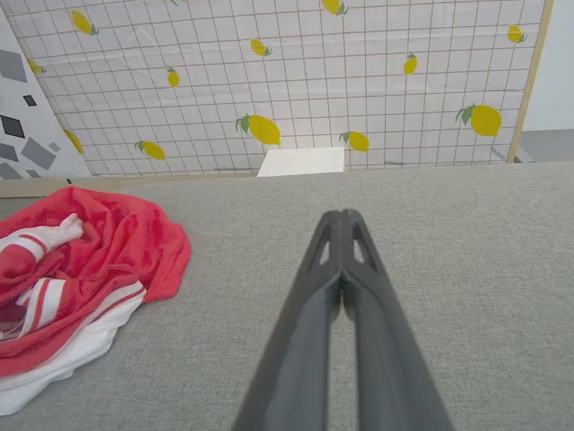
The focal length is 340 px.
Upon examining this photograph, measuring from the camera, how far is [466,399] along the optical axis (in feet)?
0.618

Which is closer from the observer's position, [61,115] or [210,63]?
[210,63]

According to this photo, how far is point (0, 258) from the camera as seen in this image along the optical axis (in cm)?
23.5

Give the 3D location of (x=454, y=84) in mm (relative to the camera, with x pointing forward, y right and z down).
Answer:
(769, 414, -326)

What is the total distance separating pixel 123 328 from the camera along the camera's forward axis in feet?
0.912

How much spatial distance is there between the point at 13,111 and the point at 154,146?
0.400 m

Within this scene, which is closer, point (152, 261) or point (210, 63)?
point (152, 261)

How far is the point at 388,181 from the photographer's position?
0.385 meters

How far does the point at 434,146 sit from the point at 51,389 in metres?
0.907

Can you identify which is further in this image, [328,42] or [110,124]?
[110,124]

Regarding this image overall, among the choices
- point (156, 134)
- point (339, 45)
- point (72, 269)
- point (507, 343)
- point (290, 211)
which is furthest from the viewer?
point (156, 134)

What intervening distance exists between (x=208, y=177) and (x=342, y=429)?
0.952m

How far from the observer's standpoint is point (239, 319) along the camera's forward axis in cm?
26.1

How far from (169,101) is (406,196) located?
77.5cm

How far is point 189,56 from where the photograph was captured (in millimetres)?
835

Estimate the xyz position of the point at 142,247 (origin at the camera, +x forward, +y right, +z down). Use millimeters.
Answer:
(307, -124, 27)

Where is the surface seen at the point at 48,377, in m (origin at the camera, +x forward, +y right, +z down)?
(0.242, -0.159, 0.108)

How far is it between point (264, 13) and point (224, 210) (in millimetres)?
577

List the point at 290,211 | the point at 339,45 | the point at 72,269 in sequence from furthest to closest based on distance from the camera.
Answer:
the point at 339,45 → the point at 290,211 → the point at 72,269

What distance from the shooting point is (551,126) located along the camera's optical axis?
96.3 centimetres

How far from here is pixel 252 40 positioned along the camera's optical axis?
0.787 meters

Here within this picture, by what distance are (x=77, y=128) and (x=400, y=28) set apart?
92.6cm

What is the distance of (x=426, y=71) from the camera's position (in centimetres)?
76.3
